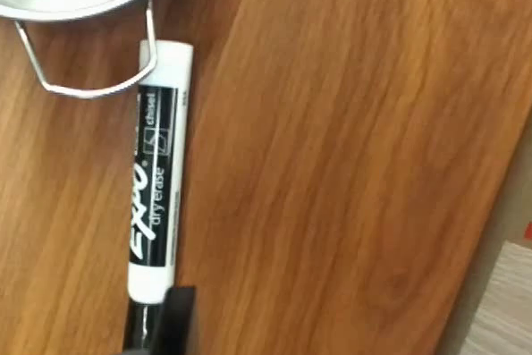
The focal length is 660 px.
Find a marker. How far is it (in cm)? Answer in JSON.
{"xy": [155, 177], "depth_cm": 22.9}
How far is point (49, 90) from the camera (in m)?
0.23
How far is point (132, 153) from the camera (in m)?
0.24
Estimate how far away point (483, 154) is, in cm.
26.0
